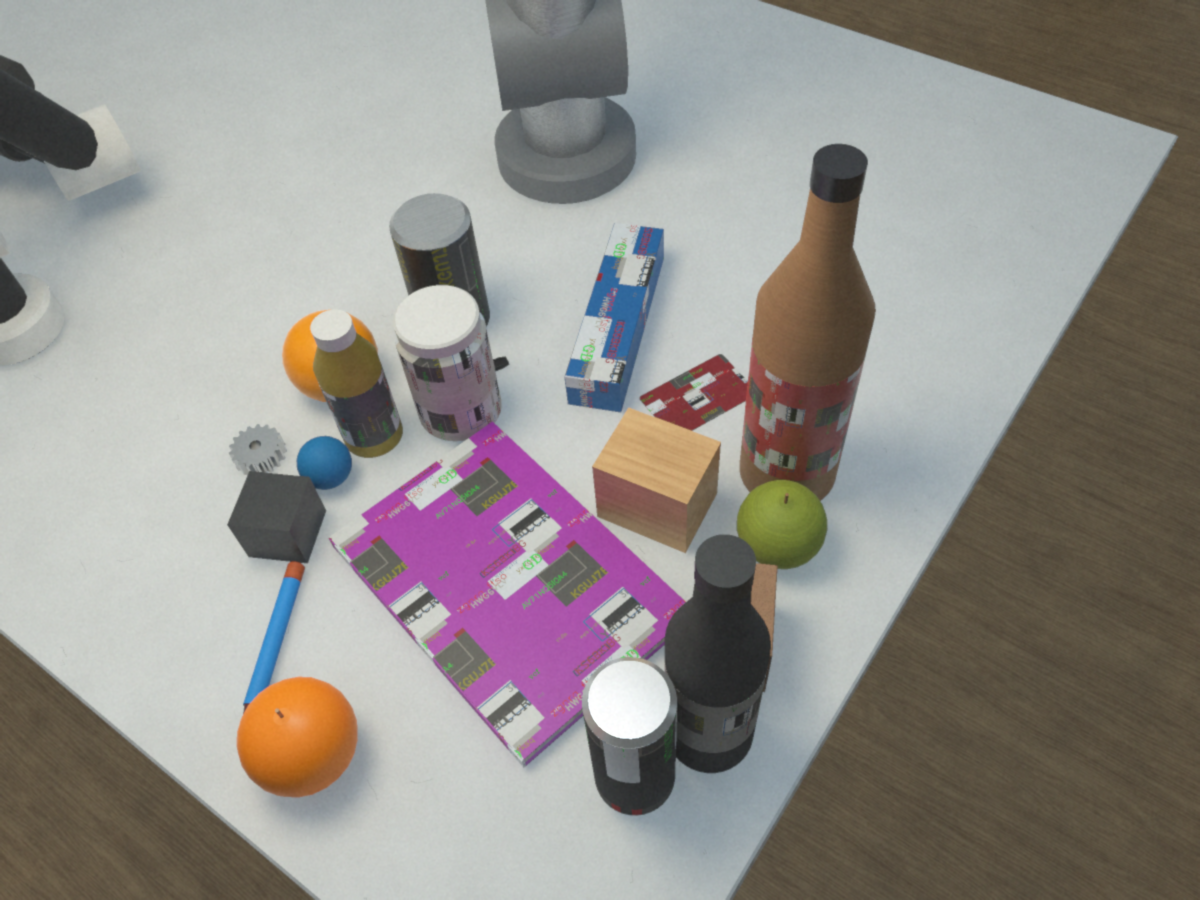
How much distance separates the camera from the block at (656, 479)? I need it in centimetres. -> Roughly 72.9 cm.
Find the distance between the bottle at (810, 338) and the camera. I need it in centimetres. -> That's 63.5 cm.
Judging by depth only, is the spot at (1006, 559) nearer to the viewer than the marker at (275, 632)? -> nope
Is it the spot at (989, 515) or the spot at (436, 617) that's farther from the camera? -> The spot at (989, 515) is further.
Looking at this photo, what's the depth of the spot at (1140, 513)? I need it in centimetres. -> 179.4 cm.
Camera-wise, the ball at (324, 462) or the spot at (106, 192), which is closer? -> It's the ball at (324, 462).
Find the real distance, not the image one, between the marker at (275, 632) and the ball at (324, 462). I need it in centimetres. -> Close to 13.5 cm.
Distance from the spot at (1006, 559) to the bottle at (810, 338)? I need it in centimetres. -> Around 128.0 cm, point to point.
